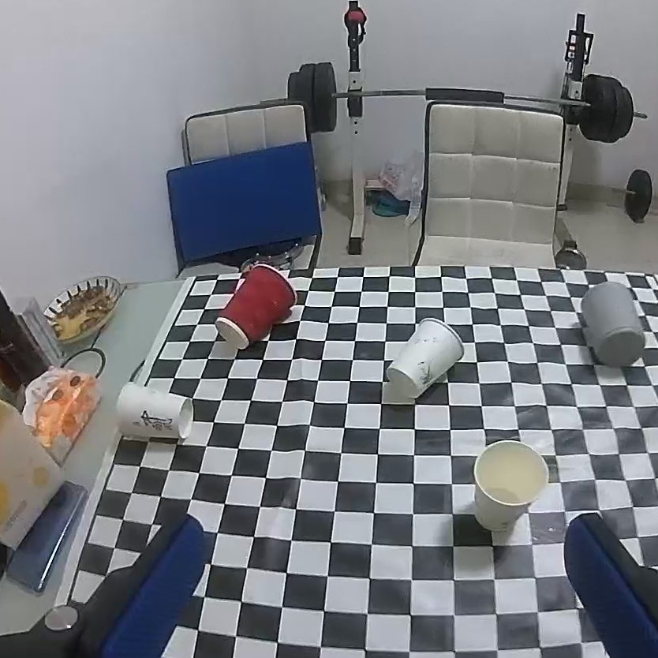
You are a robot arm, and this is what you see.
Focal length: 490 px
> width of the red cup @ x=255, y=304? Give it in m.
0.083 m
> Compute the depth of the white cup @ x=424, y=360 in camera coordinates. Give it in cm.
60.8 cm
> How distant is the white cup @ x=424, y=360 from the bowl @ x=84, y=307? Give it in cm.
65.2 cm
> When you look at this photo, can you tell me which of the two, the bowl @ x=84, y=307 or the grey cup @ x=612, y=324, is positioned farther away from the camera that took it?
The bowl
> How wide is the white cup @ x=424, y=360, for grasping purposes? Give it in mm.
60 mm
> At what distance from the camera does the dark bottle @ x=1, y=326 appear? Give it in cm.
53.3 cm
